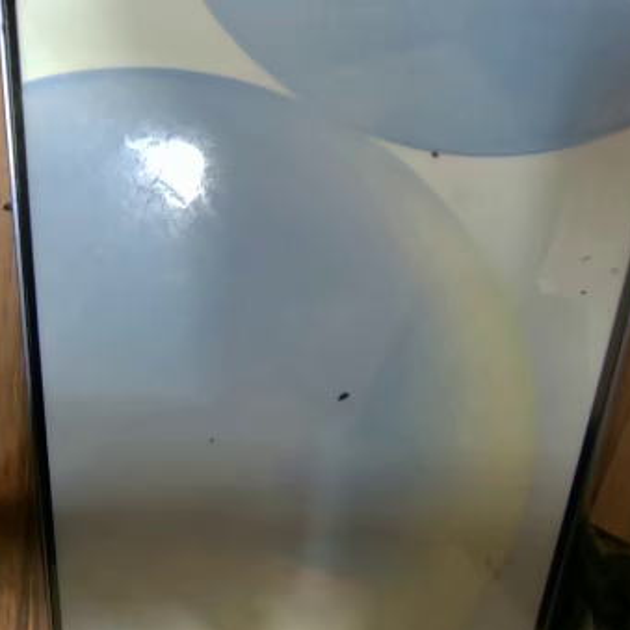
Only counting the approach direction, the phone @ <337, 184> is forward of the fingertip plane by 0.7 centimetres.
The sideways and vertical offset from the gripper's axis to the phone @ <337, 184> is 1.0 centimetres to the right and 5.6 centimetres up.
